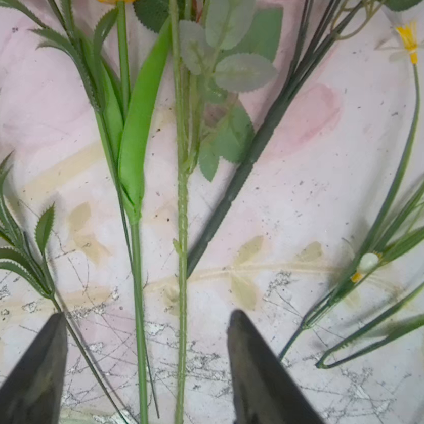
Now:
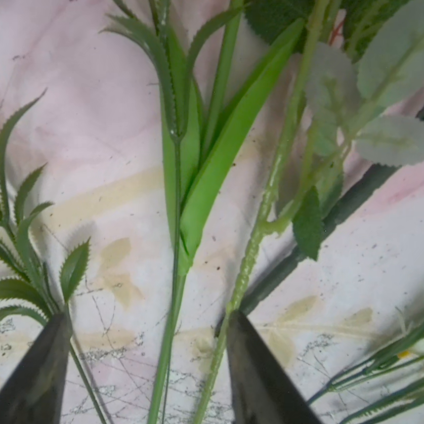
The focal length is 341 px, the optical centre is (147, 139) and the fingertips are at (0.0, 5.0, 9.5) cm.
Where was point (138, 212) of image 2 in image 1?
[91, 180]
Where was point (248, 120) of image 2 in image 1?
[151, 87]
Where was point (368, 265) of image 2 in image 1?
[302, 201]
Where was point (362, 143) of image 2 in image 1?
[220, 80]
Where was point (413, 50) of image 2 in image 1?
[232, 8]
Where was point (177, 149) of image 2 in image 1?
[103, 118]
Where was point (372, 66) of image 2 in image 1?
[213, 25]
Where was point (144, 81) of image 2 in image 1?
[74, 77]
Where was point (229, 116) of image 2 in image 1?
[133, 85]
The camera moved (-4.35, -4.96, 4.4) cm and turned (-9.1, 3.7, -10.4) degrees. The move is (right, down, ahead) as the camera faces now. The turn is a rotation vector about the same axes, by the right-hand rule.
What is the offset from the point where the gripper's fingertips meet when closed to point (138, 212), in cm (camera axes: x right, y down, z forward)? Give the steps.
In image 1: (91, 180)
Lens distortion: small
Corrected for the turn = (91, 180) rotated by (9.1, -3.7, 10.4) degrees = (67, 113)
Parallax in y = 113 − 212 = -99 px
Pixels from centre = 113 − 139 = -26 px
Depth = (focal length × move down − pixels from centre × move ahead) / parallax = (341 × (-4.96) − (-26) × 4.4) / (-99) = (-1691.36 − (-114.4)) / (-99) = -1576.96 / (-99) = 15.9 cm
Right of the camera ≈ -0.5 cm
Down from the camera ≈ 3.2 cm
Offset = (right, down, depth) − fingertips = (-0.5, 3.2, 15.9) − (0.0, 5.0, 9.5) = (-0.5, -1.8, 6.4) cm
Is that point where the fingertips would close? no
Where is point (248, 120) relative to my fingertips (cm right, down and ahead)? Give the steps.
In image 1: (151, 87)
Lens distortion: small
Corrected for the turn = (151, 87) rotated by (9.1, -3.7, 10.4) degrees = (144, 30)
Parallax in x = 144 − 248 = -104 px
Pixels from centre = 144 − 147 = -3 px
Depth = (focal length × move right − pixels from centre × move ahead) / parallax = (341 × (-4.35) − (-3) × 4.4) / (-104) = (-1483.35 − (-13.2)) / (-104) = -1470.15 / (-104) = 14.1 cm
Right of the camera = (x − centre x) × depth / focal length = (248 − 147) × 14.1 / 341 = 4.2 cm
Down from the camera = (y − centre y) × depth / focal length = (120 − 139) × 14.1 / 341 = -0.8 cm
Offset = (right, down, depth) − fingertips = (4.2, -0.8, 14.1) − (0.0, 5.0, 9.5) = (4.2, -5.8, 4.6) cm
Is that point where the fingertips would close? no
